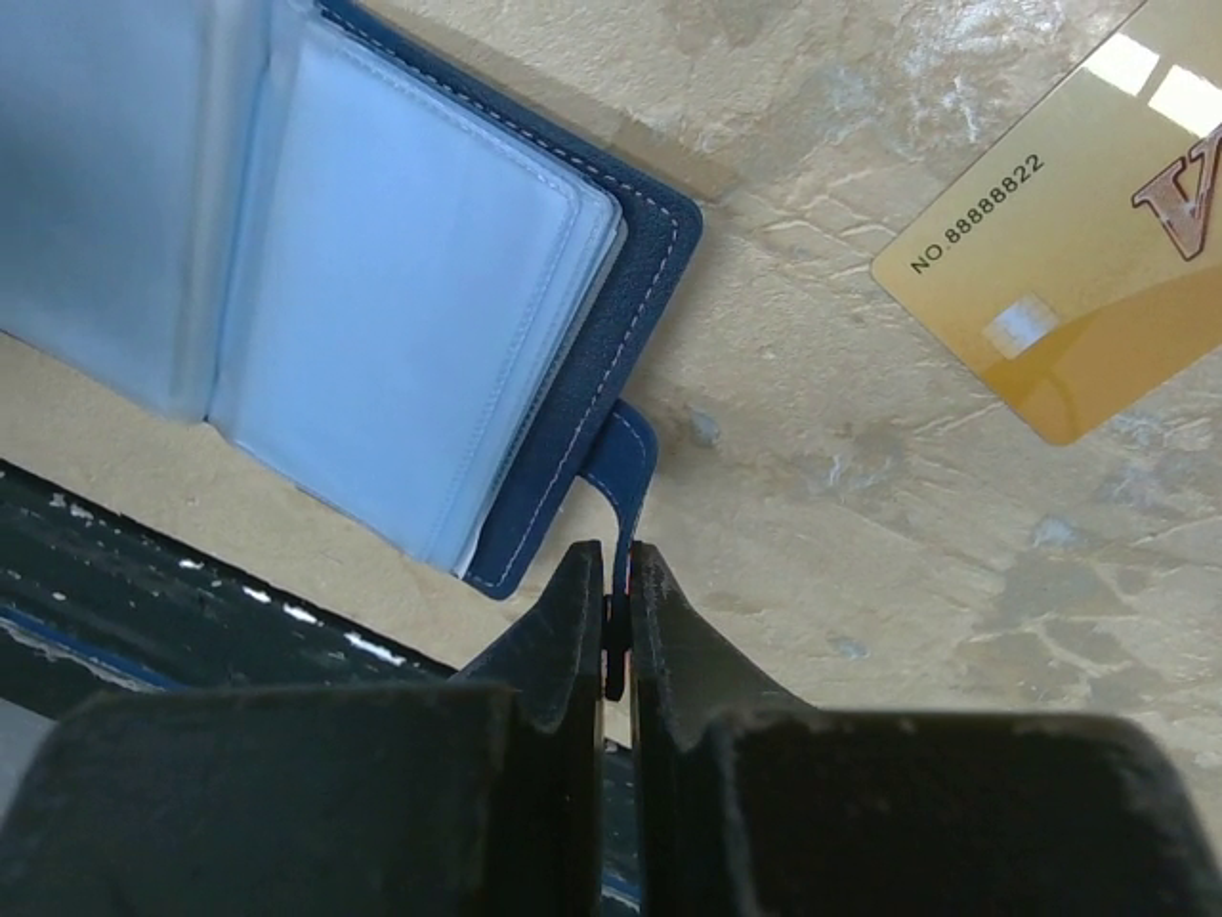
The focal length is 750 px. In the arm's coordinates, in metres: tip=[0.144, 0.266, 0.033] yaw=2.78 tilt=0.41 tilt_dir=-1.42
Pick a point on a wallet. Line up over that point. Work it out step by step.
Wallet: pixel (294, 234)
Spot straight below the gripper: (643, 496)
Error right in the image: about -0.063 m
Error up in the image: about 0.060 m
Image right, in the arm's axes = (cos(yaw), sin(yaw)) = (cos(2.78), sin(2.78)) = (-0.935, 0.354)
Image up, in the arm's axes = (-sin(yaw), cos(yaw)) = (-0.354, -0.935)
Move = error right * image right + error up * image up = -0.063 * (-0.935, 0.354) + 0.060 * (-0.354, -0.935) = (0.038, -0.078) m
Target = tip + move = (0.144, 0.266) + (0.038, -0.078) = (0.182, 0.188) m
Distance to move = sqrt(0.038^2 + (-0.078)^2) = 0.087 m
Lined up before moving (within 0.02 m)? 0.087 >= 0.02, so no
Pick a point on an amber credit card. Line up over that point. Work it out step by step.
Amber credit card: pixel (1062, 266)
Spot straight below the gripper: (643, 496)
Error right in the image: about 0.072 m
Error up in the image: about 0.057 m
Image right, in the arm's axes = (cos(yaw), sin(yaw)) = (cos(2.78), sin(2.78)) = (-0.935, 0.354)
Image up, in the arm's axes = (-sin(yaw), cos(yaw)) = (-0.354, -0.935)
Move = error right * image right + error up * image up = 0.072 * (-0.935, 0.354) + 0.057 * (-0.354, -0.935) = (-0.087, -0.028) m
Target = tip + move = (0.144, 0.266) + (-0.087, -0.028) = (0.057, 0.238) m
Distance to move = sqrt((-0.087)^2 + (-0.028)^2) = 0.091 m
Lined up before moving (within 0.02 m)? 0.091 >= 0.02, so no
